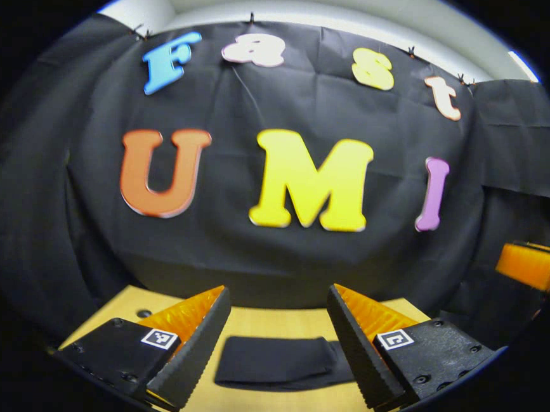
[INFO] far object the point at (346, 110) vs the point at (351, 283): point at (351, 283)
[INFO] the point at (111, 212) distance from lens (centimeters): 47.6
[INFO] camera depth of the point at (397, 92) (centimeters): 44.4
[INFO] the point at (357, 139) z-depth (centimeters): 46.8
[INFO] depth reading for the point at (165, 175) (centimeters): 47.1
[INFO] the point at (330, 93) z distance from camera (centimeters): 44.9
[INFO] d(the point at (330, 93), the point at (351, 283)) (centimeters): 61.6
